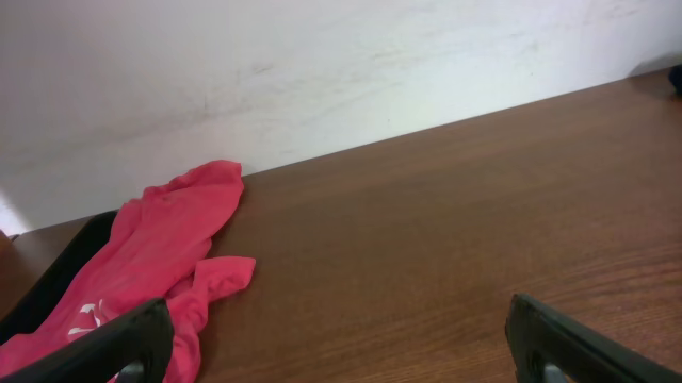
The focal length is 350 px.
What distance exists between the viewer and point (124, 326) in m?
0.08

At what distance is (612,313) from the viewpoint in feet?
0.84

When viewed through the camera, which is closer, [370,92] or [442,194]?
[442,194]

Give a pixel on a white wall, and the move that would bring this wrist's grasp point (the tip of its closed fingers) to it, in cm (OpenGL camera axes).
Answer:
(321, 75), offset (-3.3, 22.4, -46.7)

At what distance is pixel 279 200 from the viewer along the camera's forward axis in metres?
0.52

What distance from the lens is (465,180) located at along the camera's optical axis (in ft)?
1.50

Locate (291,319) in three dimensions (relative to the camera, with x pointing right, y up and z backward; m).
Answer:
(-0.047, -0.118, -0.320)

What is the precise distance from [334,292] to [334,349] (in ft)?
0.21

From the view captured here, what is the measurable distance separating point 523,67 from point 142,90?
636mm

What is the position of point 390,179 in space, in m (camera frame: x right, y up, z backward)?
(0.070, 0.019, -0.503)

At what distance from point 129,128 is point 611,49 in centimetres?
83.6

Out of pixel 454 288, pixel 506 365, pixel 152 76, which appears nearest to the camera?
pixel 506 365

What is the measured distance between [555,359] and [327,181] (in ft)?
1.55

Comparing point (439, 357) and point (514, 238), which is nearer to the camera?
point (439, 357)

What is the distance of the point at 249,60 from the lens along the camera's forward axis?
0.54 meters

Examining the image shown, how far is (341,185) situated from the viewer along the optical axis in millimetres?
519

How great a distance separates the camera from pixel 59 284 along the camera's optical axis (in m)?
0.43

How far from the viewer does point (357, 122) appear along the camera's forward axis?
609 mm
